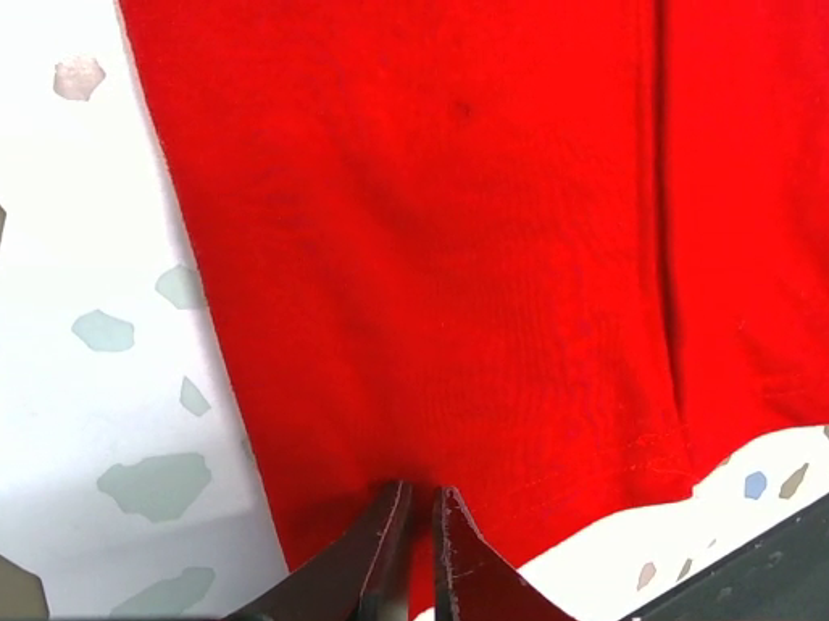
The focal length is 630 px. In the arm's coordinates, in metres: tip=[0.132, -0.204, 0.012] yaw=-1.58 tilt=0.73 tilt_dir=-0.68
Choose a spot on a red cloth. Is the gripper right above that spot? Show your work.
Red cloth: pixel (533, 254)
Spot straight below the gripper: (417, 492)
Offset right in the picture ≈ 0.031 m
Offset up in the picture ≈ 0.054 m
Picture right, in the arm's axes = (cos(yaw), sin(yaw)) = (cos(-1.58), sin(-1.58)) = (-0.009, -1.000)
Picture up, in the arm's axes = (-sin(yaw), cos(yaw)) = (1.000, -0.009)
Move = offset right * picture right + offset up * picture up = 0.031 * (-0.009, -1.000) + 0.054 * (1.000, -0.009) = (0.054, -0.031) m
New position = tip + move = (0.132, -0.204) + (0.054, -0.031) = (0.186, -0.235) m
Length of the move = sqrt(0.054^2 + (-0.031)^2) = 0.062 m
Lined up (within 0.02 m)? 0.062 >= 0.02, so no
